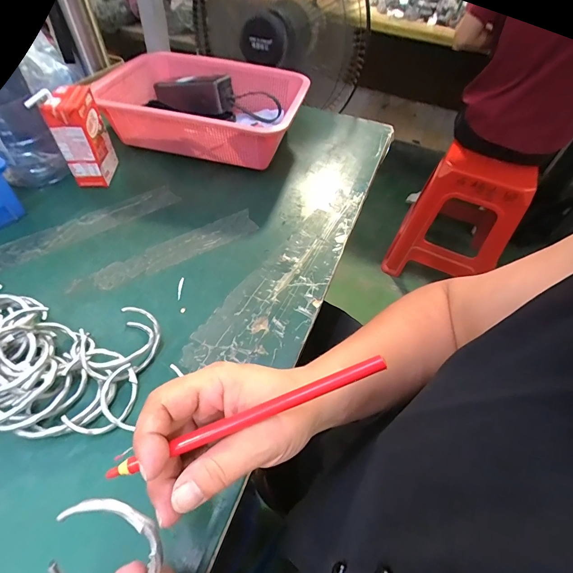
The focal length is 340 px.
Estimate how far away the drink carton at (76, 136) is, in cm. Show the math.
Endpoints: (43, 89), (108, 186)
Physical span ≈ 15.6 cm
Span in pixels = √((108 − 43)² + (186 − 89)²) = 117 px
Distance from the camera = focal length × physical span ÷ span in pixels = 340 × 15.6 ÷ 117 = 45.3 cm
